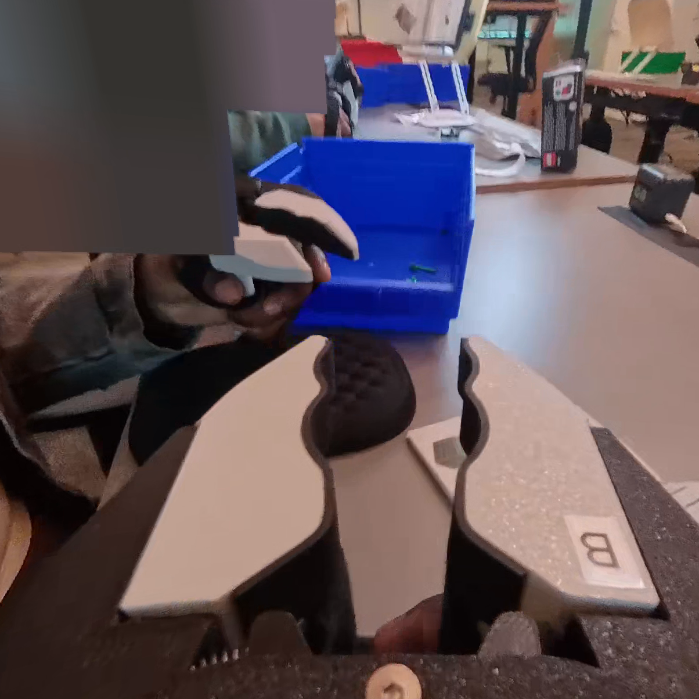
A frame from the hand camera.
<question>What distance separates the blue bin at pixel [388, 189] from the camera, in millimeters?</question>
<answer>600 mm</answer>
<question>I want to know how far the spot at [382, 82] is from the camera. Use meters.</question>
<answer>1.496 m</answer>
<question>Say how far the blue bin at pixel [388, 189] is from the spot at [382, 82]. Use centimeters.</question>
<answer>109.5 cm</answer>
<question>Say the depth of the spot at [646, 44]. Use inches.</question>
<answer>91.6 in</answer>
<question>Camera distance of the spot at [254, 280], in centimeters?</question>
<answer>28.2 cm</answer>
